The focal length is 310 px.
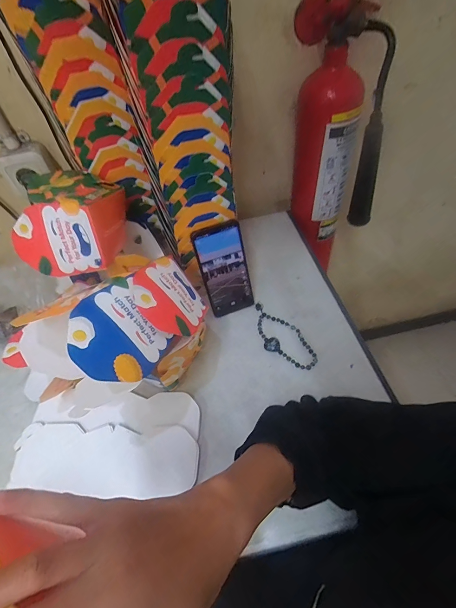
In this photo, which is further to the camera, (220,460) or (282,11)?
(282,11)

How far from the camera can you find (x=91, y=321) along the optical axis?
11.46 inches

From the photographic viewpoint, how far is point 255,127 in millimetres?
655

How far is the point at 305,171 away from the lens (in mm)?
663

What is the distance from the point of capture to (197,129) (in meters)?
0.370

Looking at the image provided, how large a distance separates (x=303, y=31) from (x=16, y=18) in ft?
1.409

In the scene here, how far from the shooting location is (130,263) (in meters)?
0.453

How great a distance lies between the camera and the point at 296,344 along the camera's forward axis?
51.1 centimetres

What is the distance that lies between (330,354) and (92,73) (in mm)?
508

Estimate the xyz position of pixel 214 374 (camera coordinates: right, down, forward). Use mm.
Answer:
(-22, 113, 497)

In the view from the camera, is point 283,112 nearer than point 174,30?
No

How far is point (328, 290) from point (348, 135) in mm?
285

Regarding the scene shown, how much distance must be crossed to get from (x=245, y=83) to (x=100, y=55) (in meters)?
0.325

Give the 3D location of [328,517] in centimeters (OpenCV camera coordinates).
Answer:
(11.5, 24.6, 35.6)

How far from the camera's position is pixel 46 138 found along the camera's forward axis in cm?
57.0

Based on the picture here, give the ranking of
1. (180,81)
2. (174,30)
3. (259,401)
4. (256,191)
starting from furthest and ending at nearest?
(256,191) > (259,401) > (180,81) > (174,30)

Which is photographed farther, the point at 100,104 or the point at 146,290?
the point at 100,104

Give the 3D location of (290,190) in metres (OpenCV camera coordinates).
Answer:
(0.150, -0.272, 0.738)

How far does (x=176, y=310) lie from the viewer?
0.360 metres

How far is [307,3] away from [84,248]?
0.522m

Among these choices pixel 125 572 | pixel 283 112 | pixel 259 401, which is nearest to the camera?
pixel 125 572

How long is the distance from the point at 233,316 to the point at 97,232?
10.49 inches

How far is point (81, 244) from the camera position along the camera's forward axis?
0.406m
